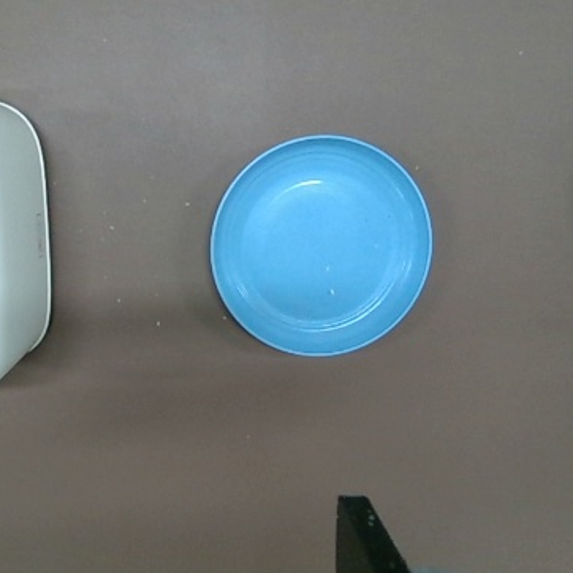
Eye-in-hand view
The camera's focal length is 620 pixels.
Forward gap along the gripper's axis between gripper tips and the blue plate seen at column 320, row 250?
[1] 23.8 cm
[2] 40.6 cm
[2]
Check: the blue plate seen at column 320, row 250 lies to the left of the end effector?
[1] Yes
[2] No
[2]
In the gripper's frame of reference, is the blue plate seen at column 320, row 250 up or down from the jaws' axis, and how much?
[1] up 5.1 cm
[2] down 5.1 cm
[1]
